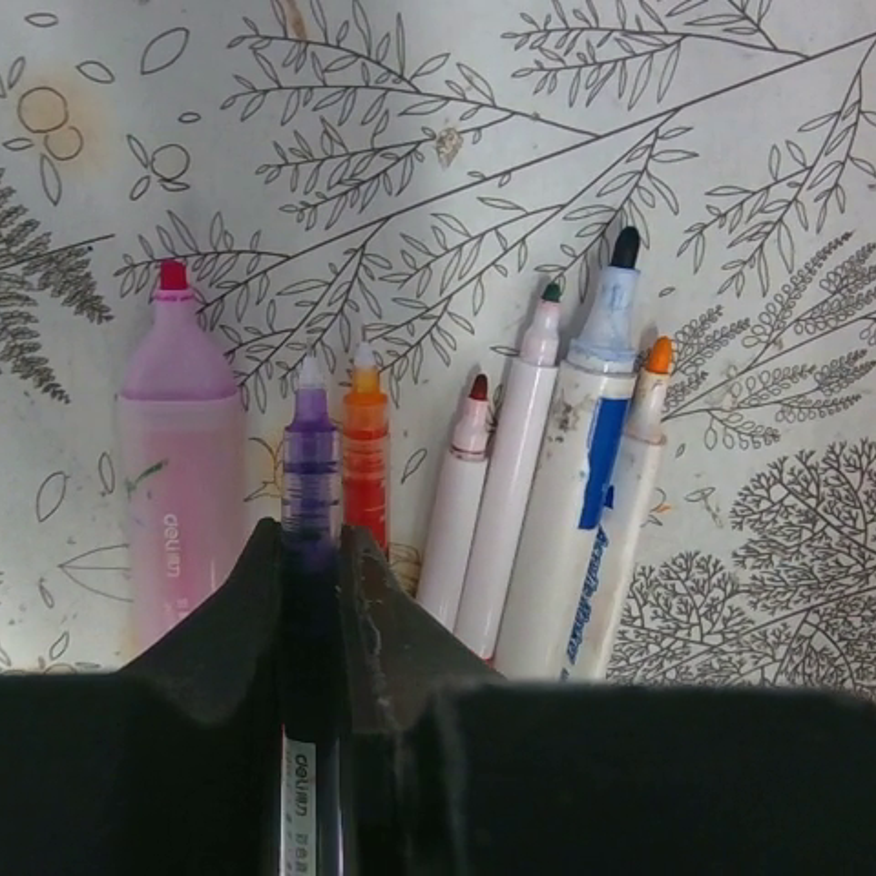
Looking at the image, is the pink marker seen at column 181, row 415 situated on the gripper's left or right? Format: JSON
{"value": "left"}

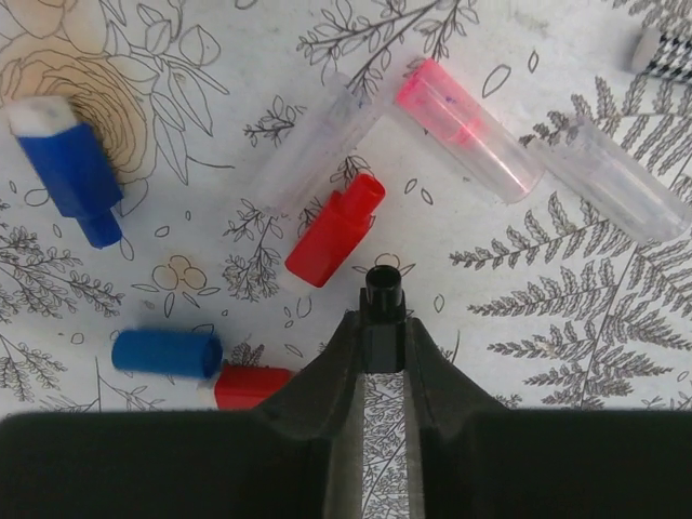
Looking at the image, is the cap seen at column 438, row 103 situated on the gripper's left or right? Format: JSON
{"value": "right"}

